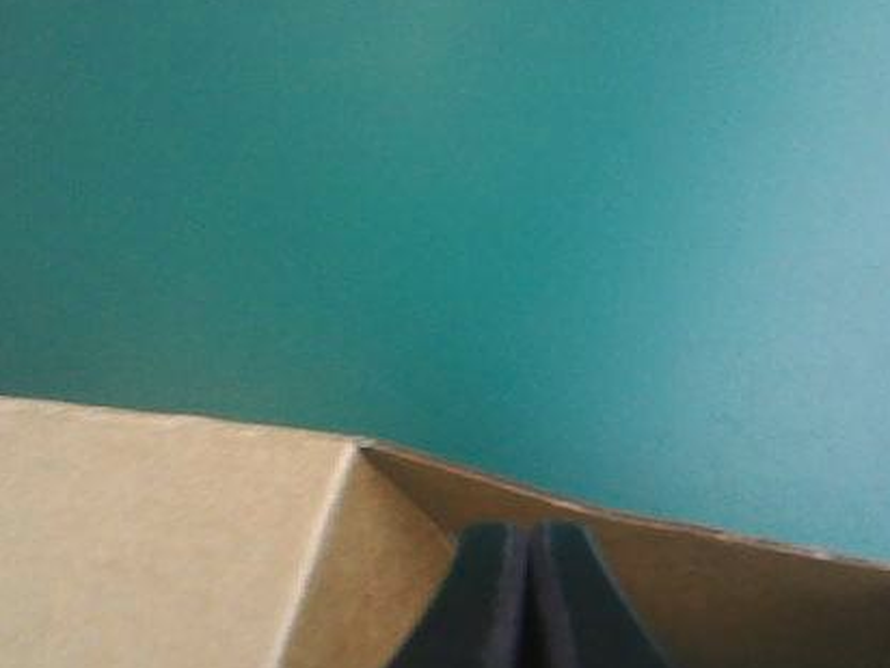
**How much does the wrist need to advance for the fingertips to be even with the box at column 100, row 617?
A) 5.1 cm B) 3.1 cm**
A

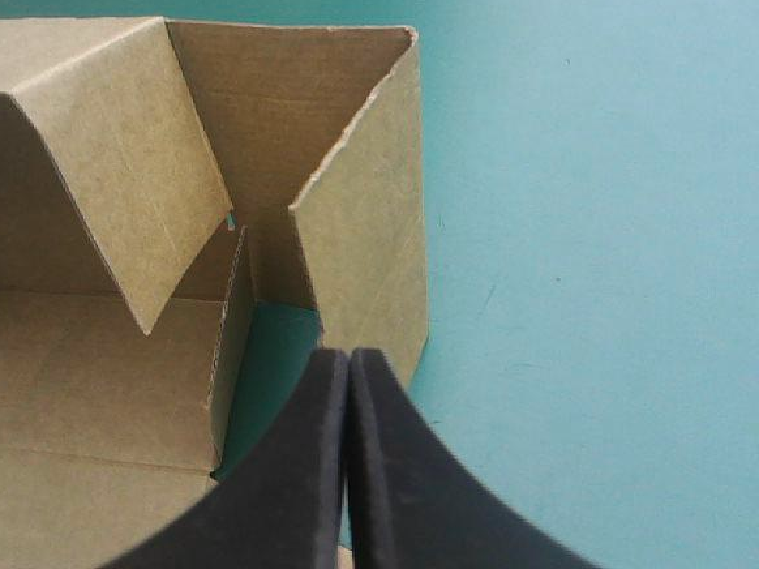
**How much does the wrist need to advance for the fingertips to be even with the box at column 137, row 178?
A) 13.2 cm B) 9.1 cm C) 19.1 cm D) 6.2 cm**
A

